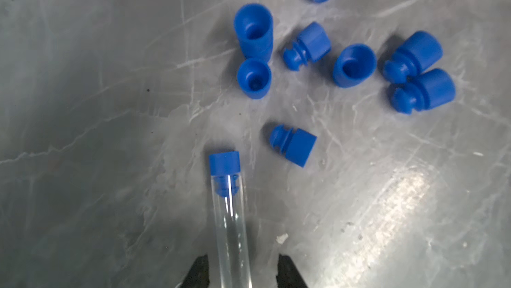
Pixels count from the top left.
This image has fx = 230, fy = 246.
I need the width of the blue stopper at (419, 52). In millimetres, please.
15 mm
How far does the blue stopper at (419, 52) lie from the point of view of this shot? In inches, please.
4.0 in
